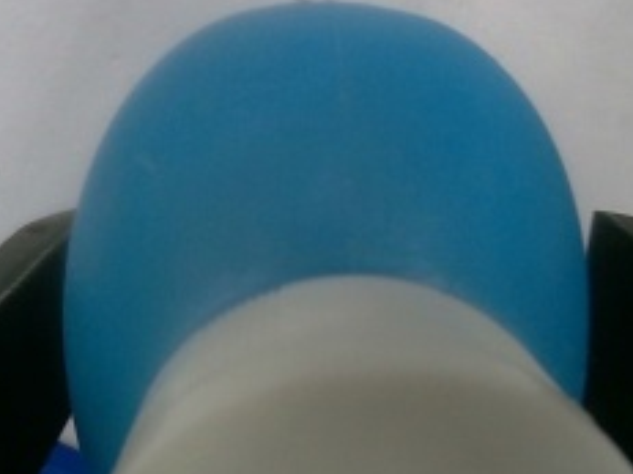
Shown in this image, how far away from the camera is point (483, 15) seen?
202 millimetres

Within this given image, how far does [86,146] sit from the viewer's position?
20.5cm

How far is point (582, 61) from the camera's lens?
0.209 m

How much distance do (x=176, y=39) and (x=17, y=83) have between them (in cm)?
5.7

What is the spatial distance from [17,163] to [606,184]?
0.700 feet

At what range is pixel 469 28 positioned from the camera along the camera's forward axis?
203mm

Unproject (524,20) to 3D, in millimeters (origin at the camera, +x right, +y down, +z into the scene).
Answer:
(71, -74, 204)

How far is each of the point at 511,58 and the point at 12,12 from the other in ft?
0.558

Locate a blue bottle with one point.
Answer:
(327, 206)

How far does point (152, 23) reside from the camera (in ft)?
0.640

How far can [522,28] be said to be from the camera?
8.05 inches

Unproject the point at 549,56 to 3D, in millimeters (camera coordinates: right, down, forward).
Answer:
(80, -63, 208)

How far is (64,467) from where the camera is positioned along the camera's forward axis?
226 millimetres

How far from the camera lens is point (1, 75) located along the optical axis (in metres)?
0.196

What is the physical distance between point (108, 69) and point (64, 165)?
38mm
